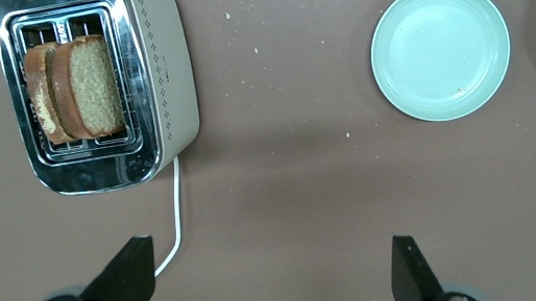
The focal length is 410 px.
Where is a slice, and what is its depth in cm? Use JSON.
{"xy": [81, 72], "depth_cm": 40.3}
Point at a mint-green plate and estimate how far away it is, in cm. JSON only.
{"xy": [440, 40], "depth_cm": 59.0}
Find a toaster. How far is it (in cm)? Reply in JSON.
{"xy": [56, 3], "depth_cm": 41.9}
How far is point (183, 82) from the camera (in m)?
0.544
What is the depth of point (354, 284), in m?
0.655
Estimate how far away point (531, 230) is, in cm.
63.7
